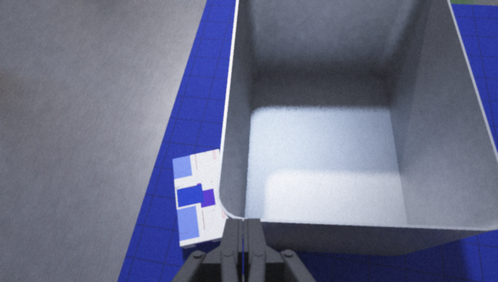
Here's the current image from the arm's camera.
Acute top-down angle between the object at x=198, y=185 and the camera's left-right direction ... 79°
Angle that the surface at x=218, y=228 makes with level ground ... 0°
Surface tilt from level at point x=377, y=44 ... 90°
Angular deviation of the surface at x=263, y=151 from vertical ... 90°
